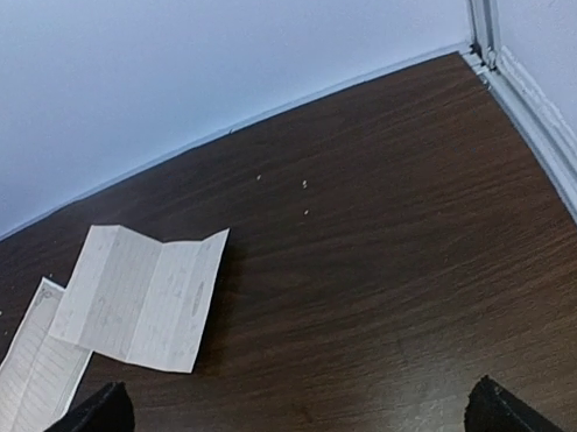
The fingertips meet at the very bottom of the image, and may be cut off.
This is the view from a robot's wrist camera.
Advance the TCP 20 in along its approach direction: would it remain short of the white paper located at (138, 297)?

no

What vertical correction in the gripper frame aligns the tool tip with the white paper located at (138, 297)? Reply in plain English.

The up/down offset of the white paper located at (138, 297) from the tool axis, in the gripper's frame, is 6.3 in down.

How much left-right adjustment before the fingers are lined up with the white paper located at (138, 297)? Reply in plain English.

Roughly 6.5 in to the left for the white paper located at (138, 297).

